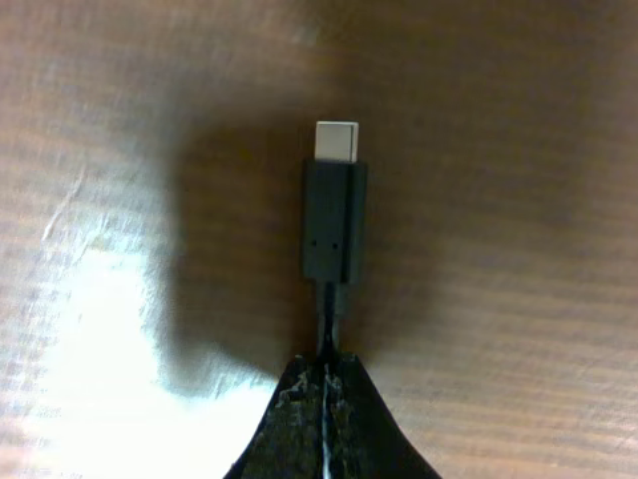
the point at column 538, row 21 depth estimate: 0.08 m
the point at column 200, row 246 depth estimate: 0.09 m
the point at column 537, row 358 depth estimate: 0.10 m
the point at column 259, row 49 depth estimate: 0.08 m
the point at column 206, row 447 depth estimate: 0.10 m
